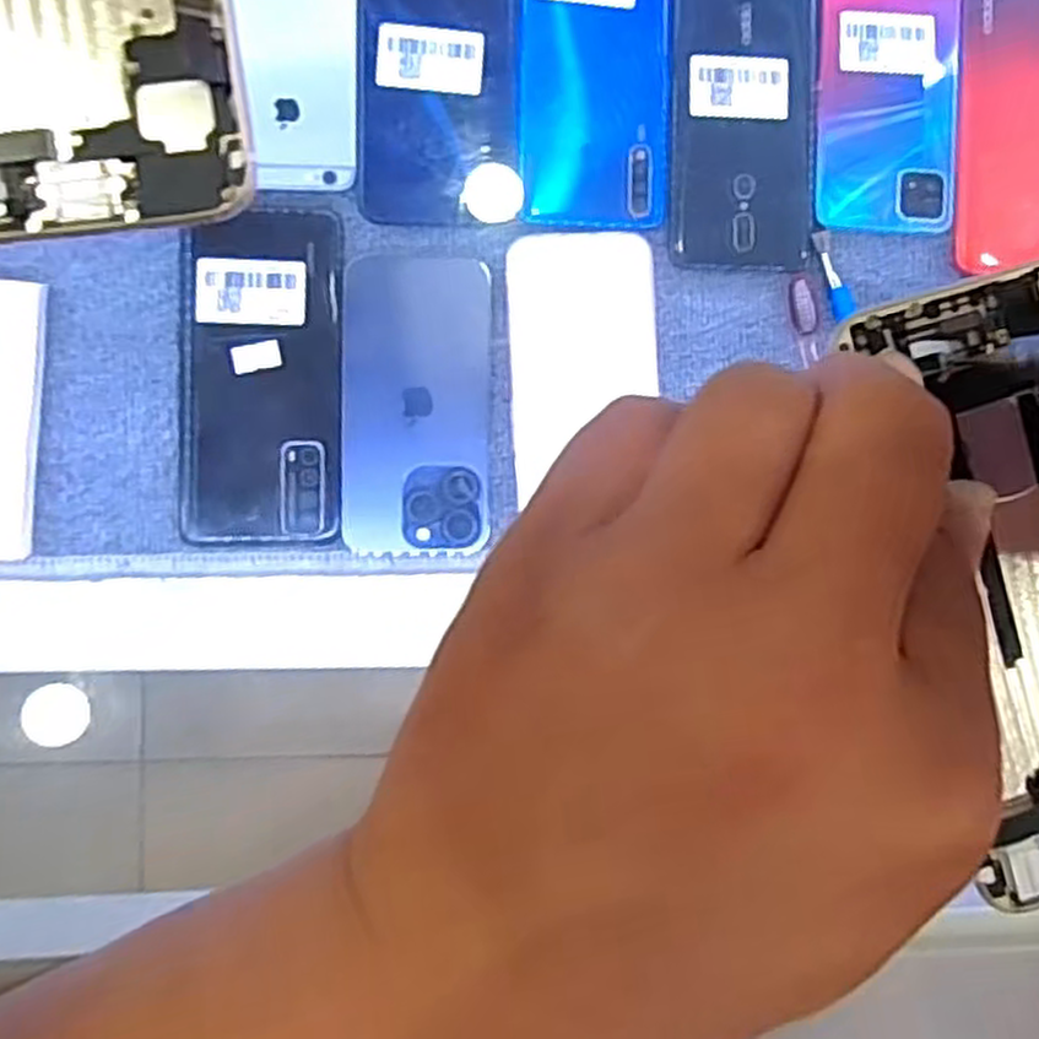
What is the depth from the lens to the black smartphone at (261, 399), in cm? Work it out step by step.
Edges: (261, 210), (261, 546)
Real span parallel to the image plane ~ 16.4 cm
Span in the image = 546 - 210 = 336 px
Focal length ~ 930 px
Depth = focal length * real span / span in the image = 930 * 16.4 / 336 = 45.4 cm
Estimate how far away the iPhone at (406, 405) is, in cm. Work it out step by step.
Edges: (416, 255), (416, 555)
Real span parallel to the image plane ~ 14.8 cm
Span in the image = 555 - 255 = 300 px
Depth = focal length * real span / span in the image = 930 * 14.8 / 300 = 45.9 cm
